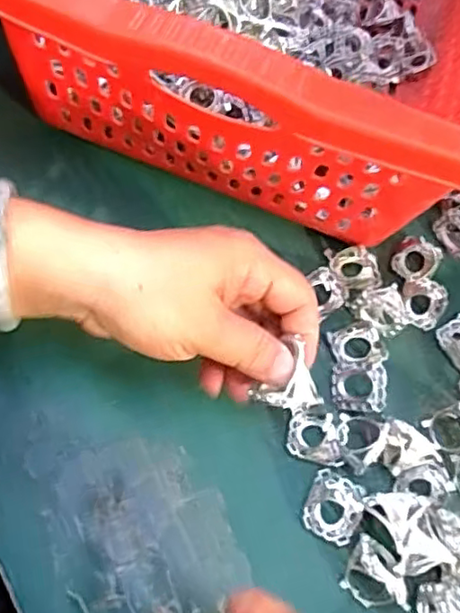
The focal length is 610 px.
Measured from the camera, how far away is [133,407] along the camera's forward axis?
1.081 ft

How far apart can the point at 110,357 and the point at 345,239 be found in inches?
6.14

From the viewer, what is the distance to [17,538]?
11.64 inches

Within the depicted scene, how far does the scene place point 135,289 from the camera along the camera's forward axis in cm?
25.3

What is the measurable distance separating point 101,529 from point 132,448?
0.039 metres

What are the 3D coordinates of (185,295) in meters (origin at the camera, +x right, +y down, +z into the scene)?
(-0.019, -0.006, 0.258)

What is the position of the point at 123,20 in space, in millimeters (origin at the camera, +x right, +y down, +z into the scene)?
(-44, -118, 237)

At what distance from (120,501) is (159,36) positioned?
0.709ft

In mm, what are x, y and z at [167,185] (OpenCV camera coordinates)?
(-40, -77, 380)

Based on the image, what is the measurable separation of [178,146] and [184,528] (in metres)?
0.198

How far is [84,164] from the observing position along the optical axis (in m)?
0.377

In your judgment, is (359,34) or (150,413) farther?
(359,34)

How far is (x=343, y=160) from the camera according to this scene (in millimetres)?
302

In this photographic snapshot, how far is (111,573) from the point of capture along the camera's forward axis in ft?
0.968

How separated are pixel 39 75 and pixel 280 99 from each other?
0.523 feet

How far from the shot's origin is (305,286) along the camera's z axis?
0.947 feet

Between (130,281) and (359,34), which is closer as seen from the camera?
(130,281)

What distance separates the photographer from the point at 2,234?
24.8 cm

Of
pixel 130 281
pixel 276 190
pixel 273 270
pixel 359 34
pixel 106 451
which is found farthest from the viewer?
pixel 359 34

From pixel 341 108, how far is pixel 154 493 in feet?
0.663

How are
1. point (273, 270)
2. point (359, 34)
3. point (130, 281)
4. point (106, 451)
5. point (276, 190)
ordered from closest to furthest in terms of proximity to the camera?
point (130, 281)
point (273, 270)
point (106, 451)
point (276, 190)
point (359, 34)

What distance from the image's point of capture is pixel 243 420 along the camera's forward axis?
1.095ft

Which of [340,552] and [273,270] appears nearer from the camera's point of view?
[273,270]
